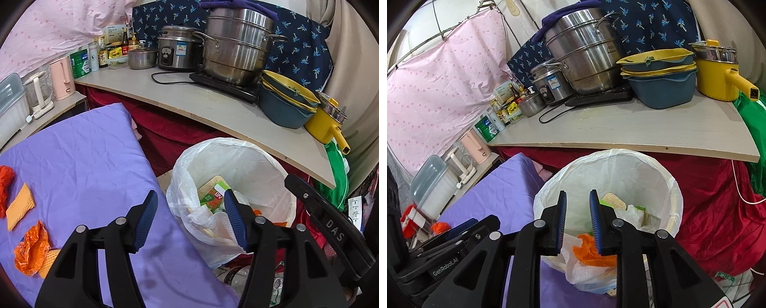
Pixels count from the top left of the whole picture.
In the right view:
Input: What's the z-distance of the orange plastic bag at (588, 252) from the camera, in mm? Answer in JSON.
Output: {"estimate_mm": 148}
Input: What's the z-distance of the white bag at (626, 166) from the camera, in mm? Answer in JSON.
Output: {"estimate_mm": 303}
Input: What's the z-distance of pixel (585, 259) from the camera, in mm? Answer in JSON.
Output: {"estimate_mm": 147}
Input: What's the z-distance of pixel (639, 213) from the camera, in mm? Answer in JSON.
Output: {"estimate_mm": 314}
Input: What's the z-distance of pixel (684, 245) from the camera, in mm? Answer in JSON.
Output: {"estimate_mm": 430}
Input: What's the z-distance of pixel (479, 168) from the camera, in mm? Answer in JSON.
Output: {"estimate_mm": 817}
